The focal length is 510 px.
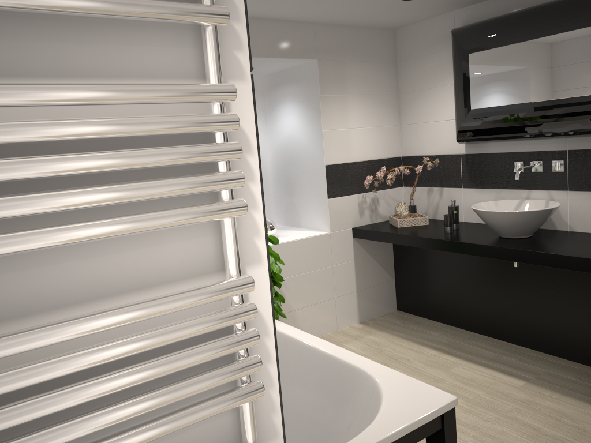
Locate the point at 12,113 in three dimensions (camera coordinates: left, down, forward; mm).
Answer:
(287, -93, 519)

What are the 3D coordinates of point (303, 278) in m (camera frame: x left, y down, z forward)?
(-0.07, 0.59, 4.10)

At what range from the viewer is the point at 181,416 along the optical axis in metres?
0.59

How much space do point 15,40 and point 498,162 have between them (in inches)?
151

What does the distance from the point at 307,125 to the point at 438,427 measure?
2.95 m

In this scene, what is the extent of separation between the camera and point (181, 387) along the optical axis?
23.1 inches

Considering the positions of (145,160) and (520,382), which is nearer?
(145,160)

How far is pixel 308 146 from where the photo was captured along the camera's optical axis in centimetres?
432

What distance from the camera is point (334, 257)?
14.0 ft

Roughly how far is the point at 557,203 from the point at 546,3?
130 cm

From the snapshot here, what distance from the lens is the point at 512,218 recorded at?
327 cm

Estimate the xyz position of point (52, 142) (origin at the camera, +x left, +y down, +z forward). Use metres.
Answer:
(0.24, -0.06, 0.50)

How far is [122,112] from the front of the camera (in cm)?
58

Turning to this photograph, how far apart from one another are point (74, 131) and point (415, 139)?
424 cm

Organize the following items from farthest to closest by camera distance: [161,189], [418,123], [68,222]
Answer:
1. [418,123]
2. [161,189]
3. [68,222]

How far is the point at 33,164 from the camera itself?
486 millimetres

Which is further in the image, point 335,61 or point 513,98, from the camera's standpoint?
point 335,61

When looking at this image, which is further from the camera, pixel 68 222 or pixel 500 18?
pixel 500 18

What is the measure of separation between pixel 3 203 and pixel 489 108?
3593 millimetres

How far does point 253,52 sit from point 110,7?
3.34 metres

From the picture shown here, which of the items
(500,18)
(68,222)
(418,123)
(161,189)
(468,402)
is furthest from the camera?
(418,123)

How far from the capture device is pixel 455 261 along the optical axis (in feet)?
13.5

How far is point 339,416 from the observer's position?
217cm
